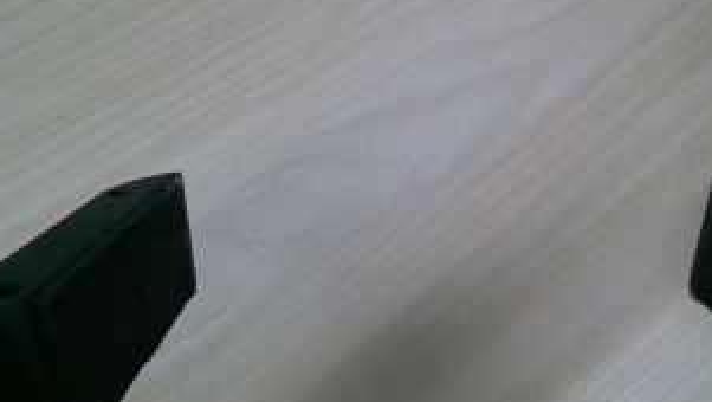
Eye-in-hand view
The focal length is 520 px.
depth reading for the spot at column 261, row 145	17.0cm
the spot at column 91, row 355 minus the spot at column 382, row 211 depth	-8.8cm
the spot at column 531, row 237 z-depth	15.2cm
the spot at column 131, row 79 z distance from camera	18.3cm
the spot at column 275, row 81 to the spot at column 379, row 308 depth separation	2.7cm
